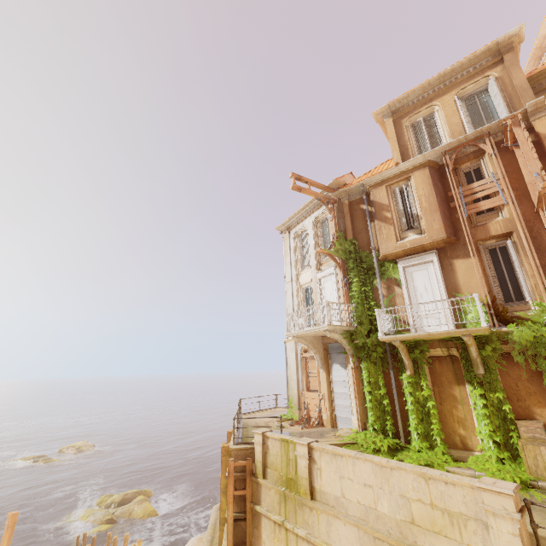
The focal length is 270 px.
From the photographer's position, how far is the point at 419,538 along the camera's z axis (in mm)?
6156

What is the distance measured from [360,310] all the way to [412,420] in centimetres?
491

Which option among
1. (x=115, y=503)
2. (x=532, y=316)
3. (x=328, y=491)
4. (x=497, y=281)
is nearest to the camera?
(x=328, y=491)

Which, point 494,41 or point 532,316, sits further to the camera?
point 494,41

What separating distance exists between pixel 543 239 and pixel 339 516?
11536 mm

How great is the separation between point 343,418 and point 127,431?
63.3 meters

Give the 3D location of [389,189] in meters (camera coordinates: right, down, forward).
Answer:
(5.89, -4.21, 13.81)

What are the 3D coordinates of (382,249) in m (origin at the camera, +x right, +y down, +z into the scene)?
(5.29, -1.13, 13.18)

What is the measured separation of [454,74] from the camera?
43.2ft

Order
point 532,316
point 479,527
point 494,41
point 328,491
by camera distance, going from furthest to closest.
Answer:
1. point 494,41
2. point 532,316
3. point 328,491
4. point 479,527

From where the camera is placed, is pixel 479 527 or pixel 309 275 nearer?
pixel 479 527

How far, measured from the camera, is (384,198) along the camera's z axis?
45.1 feet

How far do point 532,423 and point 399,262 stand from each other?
7.09 metres

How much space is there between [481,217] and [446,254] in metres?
2.06

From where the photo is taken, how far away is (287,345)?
58.4ft

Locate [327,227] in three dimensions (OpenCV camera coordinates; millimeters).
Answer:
(3389, -2855, 17078)

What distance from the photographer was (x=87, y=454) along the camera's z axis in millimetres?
40188

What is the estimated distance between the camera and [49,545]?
20.2 meters

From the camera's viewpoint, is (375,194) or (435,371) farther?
(375,194)

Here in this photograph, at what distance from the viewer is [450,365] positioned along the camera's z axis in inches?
425

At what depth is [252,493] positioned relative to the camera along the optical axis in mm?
10266

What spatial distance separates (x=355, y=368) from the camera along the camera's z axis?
1273cm

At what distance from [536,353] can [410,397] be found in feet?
14.5
